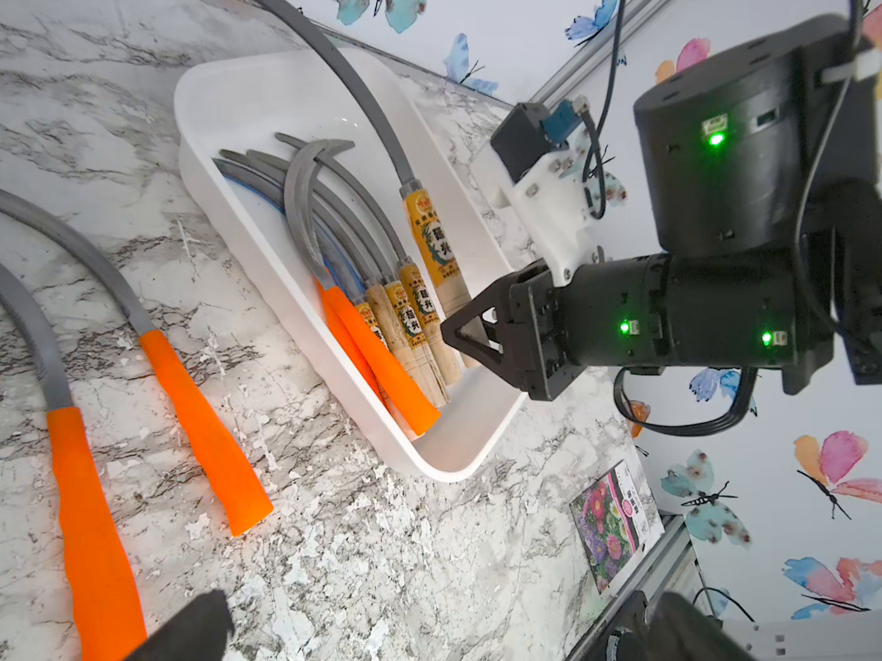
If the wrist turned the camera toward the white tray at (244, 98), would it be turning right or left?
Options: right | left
left
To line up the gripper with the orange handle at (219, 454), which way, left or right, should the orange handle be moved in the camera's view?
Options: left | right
right
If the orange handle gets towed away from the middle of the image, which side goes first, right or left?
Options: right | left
left
